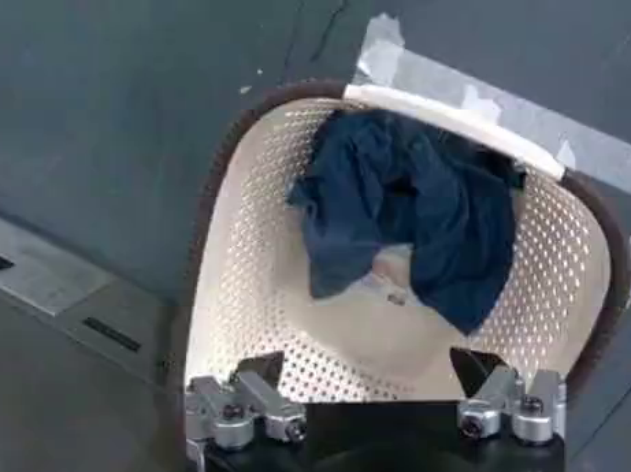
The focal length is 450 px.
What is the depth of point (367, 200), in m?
0.39
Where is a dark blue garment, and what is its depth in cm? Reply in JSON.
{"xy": [412, 205], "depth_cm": 42.9}
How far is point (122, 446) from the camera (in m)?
0.44
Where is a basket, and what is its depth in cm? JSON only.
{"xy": [256, 245], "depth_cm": 41.1}
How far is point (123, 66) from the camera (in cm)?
50.9
